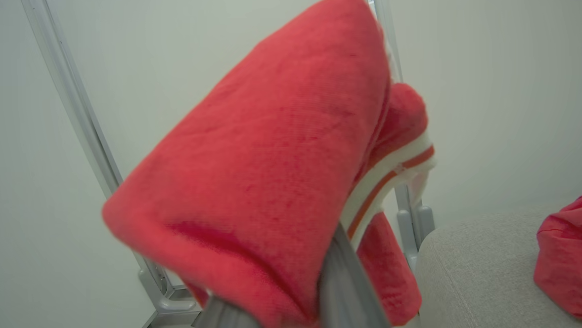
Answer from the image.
> What's the depth of the point at (441, 48) in this frame?
66.5 cm
> The point at (362, 45) is how far from the point at (440, 116)?
75.3 cm
> Looking at this photo, what's the depth of the point at (24, 165)?
58.1 cm
> Depth reading at the point at (440, 116)?
70.6 cm
